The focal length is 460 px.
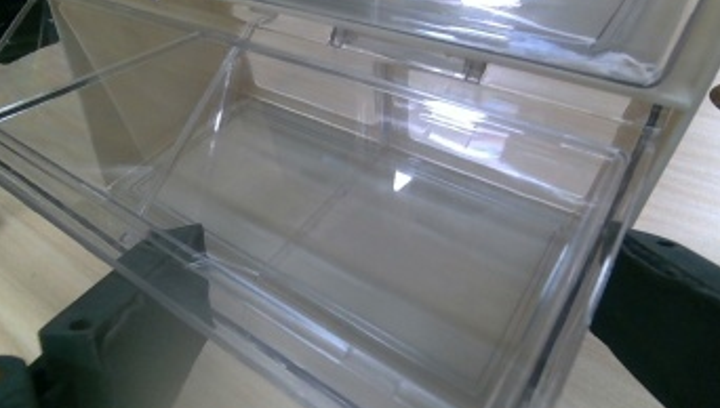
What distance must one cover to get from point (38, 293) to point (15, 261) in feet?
0.110

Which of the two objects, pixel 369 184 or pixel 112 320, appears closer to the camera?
pixel 112 320

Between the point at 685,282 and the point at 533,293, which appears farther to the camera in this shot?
the point at 533,293

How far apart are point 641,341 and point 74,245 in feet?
0.916

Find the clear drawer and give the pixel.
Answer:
[369,242]

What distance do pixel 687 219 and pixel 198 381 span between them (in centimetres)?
25.3

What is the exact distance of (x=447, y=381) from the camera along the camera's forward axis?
186 mm

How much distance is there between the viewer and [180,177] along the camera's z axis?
286 mm

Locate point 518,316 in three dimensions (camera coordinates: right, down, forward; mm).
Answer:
(71, 51, 203)

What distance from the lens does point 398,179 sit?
266 millimetres

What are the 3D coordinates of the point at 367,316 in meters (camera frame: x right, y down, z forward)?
(0.003, 0.052, 0.210)

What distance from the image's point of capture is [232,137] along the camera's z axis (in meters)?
0.304

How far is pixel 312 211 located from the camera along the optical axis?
25.6cm

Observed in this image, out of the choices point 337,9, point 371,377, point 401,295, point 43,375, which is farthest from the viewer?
point 401,295

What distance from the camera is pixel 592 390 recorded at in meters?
0.180

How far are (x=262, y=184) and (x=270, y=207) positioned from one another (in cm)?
2.0

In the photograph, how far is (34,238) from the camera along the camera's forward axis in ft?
0.876

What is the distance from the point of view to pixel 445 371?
0.189m
